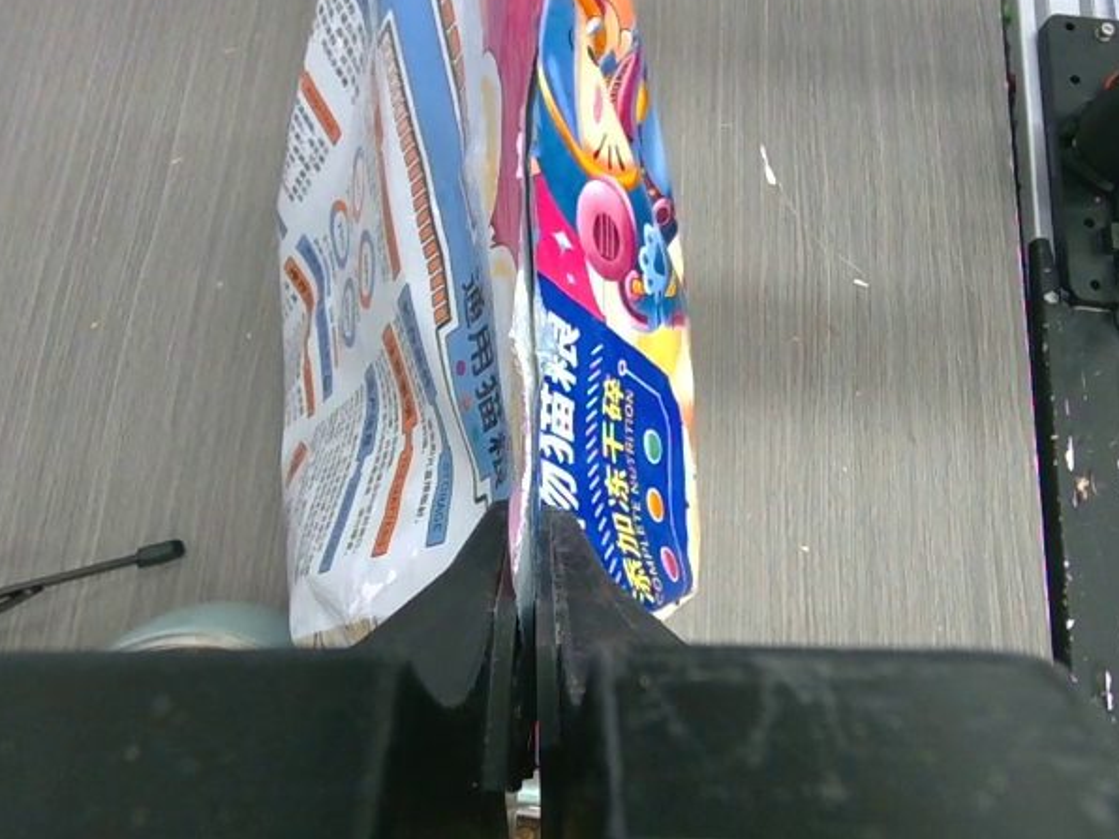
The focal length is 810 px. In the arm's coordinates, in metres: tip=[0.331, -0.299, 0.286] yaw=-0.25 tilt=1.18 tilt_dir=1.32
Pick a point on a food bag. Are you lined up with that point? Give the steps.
Food bag: pixel (415, 293)
Where the gripper would land, going straight down: (536, 621)
Error right in the image ≈ -0.032 m
Error up in the image ≈ 0.078 m
Image right, in the arm's axes = (cos(yaw), sin(yaw)) = (cos(-0.25), sin(-0.25)) = (0.969, -0.247)
Image up, in the arm's axes = (-sin(yaw), cos(yaw)) = (0.247, 0.969)
Move = error right × image right + error up × image up = -0.032 × (0.969, -0.247) + 0.078 × (0.247, 0.969) = (-0.012, 0.083) m
Goal = tip + move = (0.331, -0.299) + (-0.012, 0.083) = (0.319, -0.216) m
Length of the move = √((-0.012)² + 0.083²) = 0.084 m
Lined up (within 0.02 m)? 0.084 ≥ 0.02, so no
